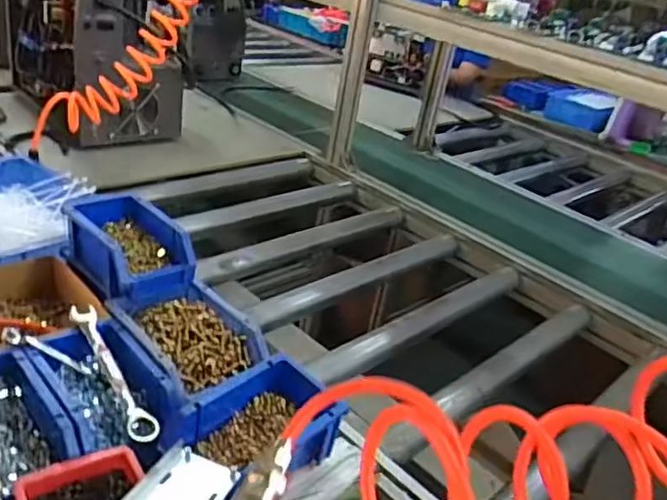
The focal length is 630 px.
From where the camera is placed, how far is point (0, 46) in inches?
67.52

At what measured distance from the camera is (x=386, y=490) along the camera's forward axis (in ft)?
2.224

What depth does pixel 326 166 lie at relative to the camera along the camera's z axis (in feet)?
5.191

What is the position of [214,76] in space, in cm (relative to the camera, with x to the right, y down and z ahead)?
(-38.8, -56.7, 205.0)

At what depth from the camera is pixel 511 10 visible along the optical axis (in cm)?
129.7

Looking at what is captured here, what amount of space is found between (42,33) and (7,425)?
1.184 m

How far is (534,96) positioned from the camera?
2417 millimetres

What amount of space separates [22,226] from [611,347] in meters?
1.004

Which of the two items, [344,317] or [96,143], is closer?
[96,143]

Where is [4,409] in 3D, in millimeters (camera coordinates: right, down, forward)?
(-322, 156, 614)

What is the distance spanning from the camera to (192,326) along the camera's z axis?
2.386ft

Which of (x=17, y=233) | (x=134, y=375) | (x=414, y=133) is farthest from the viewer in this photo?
(x=414, y=133)

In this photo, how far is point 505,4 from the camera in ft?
4.239

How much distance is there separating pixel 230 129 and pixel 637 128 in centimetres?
145.7

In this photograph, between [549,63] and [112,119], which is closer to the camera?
[549,63]

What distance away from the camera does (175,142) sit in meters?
1.480

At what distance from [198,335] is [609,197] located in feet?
6.689

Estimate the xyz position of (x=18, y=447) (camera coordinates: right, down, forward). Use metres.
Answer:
(-0.293, 0.185, 0.585)

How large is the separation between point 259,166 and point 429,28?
0.512 metres

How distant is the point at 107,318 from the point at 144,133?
80.0 cm

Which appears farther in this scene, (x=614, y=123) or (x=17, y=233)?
(x=614, y=123)

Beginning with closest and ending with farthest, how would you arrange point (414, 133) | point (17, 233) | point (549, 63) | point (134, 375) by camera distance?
point (134, 375) → point (17, 233) → point (549, 63) → point (414, 133)

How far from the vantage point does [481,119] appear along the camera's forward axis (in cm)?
245.4
